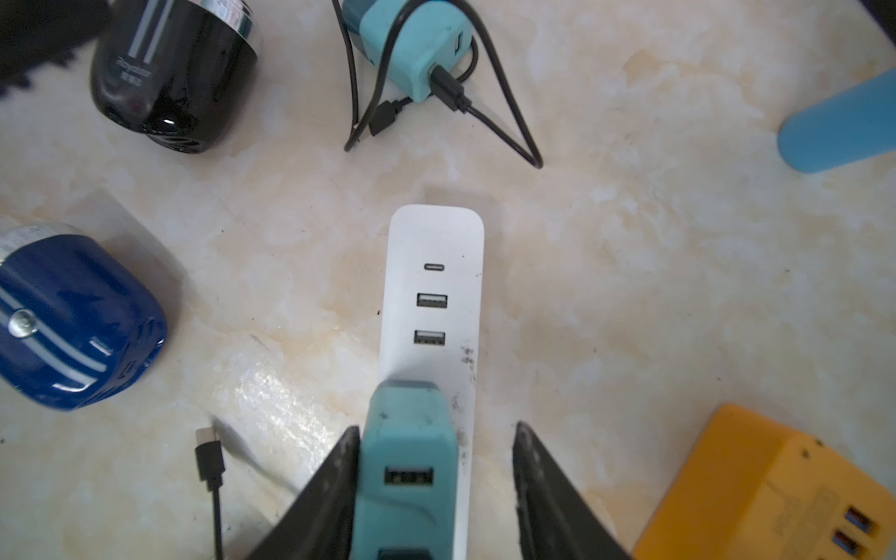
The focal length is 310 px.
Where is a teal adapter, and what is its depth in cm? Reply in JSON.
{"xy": [387, 512], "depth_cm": 7.6}
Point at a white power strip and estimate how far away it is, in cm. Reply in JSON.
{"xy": [437, 236], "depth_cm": 12.9}
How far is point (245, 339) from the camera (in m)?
0.153
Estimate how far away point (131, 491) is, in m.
0.148
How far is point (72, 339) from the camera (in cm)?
12.6
